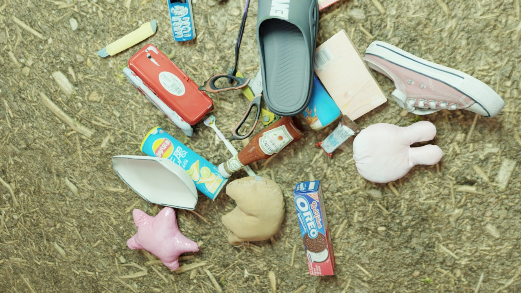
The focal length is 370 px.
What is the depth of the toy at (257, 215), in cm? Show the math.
Edges: (253, 176), (253, 241)
Real span parallel to the image plane: about 14.8 cm
Span in the image = 241 - 176 = 65 px
Distance from the camera = focal length * real span / span in the image = 370 * 14.8 / 65 = 84.2 cm
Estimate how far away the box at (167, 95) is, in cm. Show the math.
Edges: (132, 55), (201, 119)
Real span parallel to the image plane: about 21.0 cm
Span in the image = sqrt((201 - 132)^2 + (119 - 55)^2) = 94 px
Distance from the camera = focal length * real span / span in the image = 370 * 21.0 / 94 = 82.7 cm
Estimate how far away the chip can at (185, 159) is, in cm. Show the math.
Edges: (145, 135), (222, 188)
Real span parallel to the image plane: about 21.6 cm
Span in the image = sqrt((222 - 145)^2 + (188 - 135)^2) = 93 px
Distance from the camera = focal length * real span / span in the image = 370 * 21.6 / 93 = 85.9 cm
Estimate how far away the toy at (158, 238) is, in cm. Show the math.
Edges: (127, 245), (198, 245)
Real span parallel to the image plane: about 18.1 cm
Span in the image = 198 - 127 = 71 px
Distance from the camera = focal length * real span / span in the image = 370 * 18.1 / 71 = 94.3 cm
